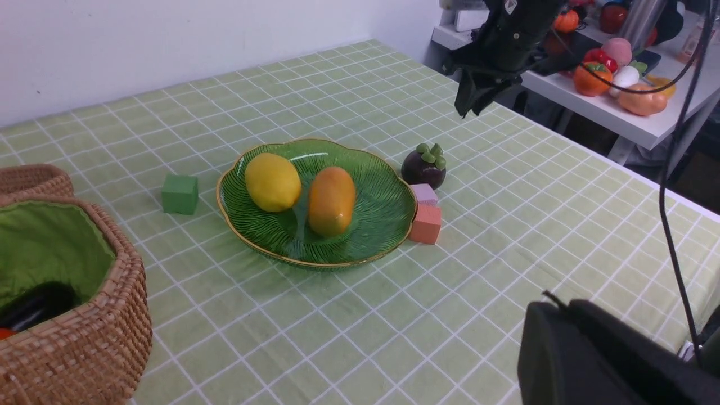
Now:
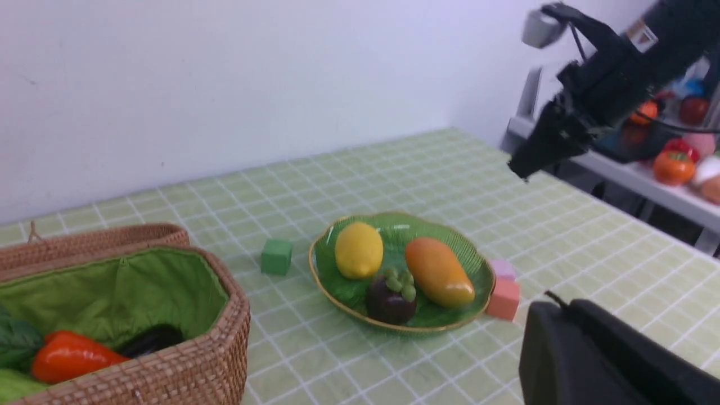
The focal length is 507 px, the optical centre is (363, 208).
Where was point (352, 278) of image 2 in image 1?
[268, 211]
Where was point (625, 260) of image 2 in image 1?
[544, 174]
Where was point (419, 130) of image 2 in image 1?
[338, 43]
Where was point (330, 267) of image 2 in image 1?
[242, 202]
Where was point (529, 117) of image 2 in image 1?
[452, 27]
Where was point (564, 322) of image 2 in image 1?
on the gripper
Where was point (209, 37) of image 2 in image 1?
out of view
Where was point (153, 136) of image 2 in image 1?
[21, 59]
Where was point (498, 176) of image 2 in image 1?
[422, 93]
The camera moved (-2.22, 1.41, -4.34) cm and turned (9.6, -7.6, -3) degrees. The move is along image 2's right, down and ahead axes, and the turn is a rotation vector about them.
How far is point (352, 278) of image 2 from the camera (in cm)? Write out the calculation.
Match in image 1: (268, 211)
Lens distortion: small
Corrected for the turn = (268, 211) rotated by (-9.6, 7.6, 3) degrees = (333, 293)
Parallax in x = 333 - 352 = -19 px
Pixels from centre = 333 - 363 = -30 px
Depth = (focal length * move right - pixels from centre * move ahead) / parallax = (507 * (-2.22) - (-30) * (-4.34)) / (-19) = (-1125.54 - 130.2) / (-19) = -1255.74 / (-19) = 66.1 cm
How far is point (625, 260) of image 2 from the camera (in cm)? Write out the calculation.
Match in image 1: (544, 174)
Lens distortion: small
Corrected for the turn = (544, 174) rotated by (-9.6, 7.6, 3) degrees = (625, 272)
Parallax in y = 272 - 260 = 12 px
Pixels from centre = 272 - 208 = 64 px
Depth = (focal length * move down - pixels from centre * move ahead) / parallax = (507 * 1.41 - 64 * (-4.34)) / 12 = (714.87 - (-277.76)) / 12 = 992.63 / 12 = 82.7 cm
